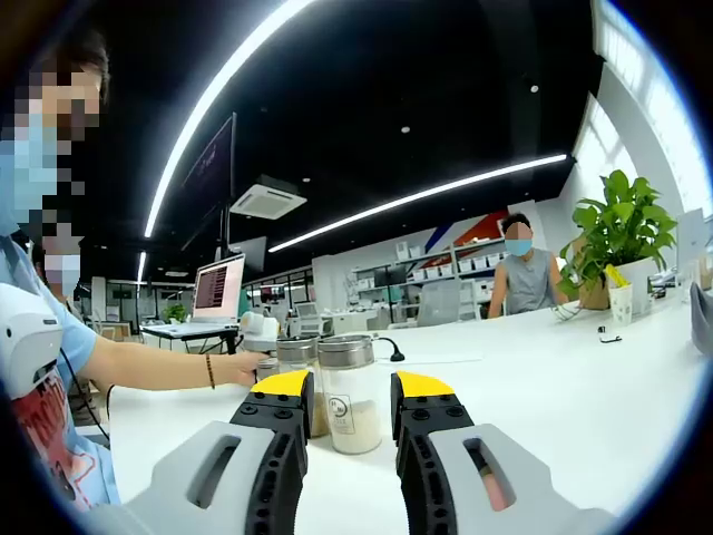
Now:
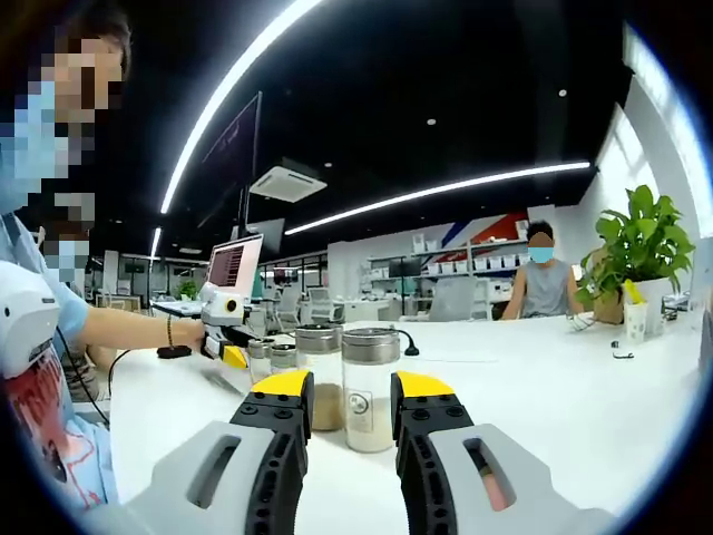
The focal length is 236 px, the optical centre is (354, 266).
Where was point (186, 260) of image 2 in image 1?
[172, 283]
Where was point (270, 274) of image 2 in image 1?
[256, 293]
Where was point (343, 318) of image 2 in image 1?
[332, 331]
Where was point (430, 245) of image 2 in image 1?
[414, 252]
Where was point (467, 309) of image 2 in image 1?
[455, 311]
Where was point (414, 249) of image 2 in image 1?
[398, 256]
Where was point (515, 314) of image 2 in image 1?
[500, 312]
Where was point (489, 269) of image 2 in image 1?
[474, 270]
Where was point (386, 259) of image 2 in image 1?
[370, 269]
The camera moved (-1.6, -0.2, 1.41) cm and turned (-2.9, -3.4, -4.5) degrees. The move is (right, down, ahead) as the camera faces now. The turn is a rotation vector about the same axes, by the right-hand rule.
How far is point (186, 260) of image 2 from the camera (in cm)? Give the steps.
Same point in image 1: (172, 283)
Lens distortion: too large to triangulate
Depth ≈ 477.8 cm
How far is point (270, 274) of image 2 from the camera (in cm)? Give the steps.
Same point in image 1: (256, 293)
Lens distortion: too large to triangulate
Depth ≈ 519.3 cm
